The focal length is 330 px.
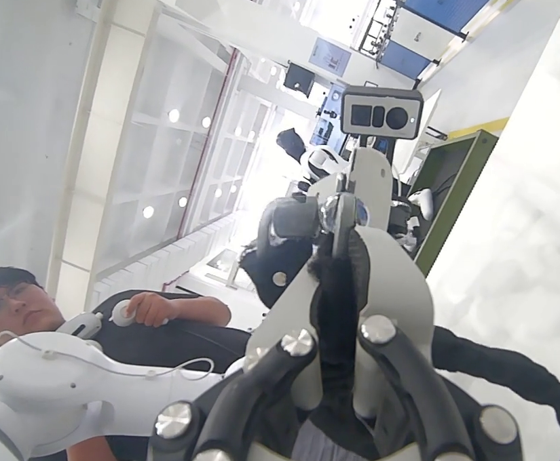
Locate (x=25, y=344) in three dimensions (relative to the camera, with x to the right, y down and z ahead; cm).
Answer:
(-30.4, 13.7, 41.4)

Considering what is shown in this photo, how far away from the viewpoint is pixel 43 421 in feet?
1.266

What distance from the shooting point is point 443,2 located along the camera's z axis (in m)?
3.557

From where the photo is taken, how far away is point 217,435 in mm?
64

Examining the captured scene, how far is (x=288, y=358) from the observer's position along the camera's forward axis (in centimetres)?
8.0

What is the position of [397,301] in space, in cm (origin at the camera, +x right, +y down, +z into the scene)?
(3.5, 2.1, 9.3)

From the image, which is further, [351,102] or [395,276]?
[351,102]

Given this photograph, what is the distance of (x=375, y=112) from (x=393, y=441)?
0.814 ft

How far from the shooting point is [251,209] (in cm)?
662.5

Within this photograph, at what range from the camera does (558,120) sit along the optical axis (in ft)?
1.103

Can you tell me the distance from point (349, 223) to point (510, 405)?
0.285 meters

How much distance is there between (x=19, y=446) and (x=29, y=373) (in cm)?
7.7

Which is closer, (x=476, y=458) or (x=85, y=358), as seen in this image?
(x=476, y=458)

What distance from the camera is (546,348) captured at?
247mm

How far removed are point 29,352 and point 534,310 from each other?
1.866 feet

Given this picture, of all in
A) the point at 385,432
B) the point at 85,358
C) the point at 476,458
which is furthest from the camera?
the point at 85,358

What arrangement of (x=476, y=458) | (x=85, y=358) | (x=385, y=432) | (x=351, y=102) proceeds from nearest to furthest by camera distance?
(x=476, y=458) < (x=385, y=432) < (x=351, y=102) < (x=85, y=358)

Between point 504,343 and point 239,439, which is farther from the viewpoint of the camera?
point 504,343

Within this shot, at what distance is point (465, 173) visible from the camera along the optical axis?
2.041 ft

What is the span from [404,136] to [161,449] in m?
0.266

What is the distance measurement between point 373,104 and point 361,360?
0.233 meters

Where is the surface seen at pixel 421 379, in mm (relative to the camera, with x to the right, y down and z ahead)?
(31, 34, 67)

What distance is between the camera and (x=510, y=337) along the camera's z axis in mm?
297
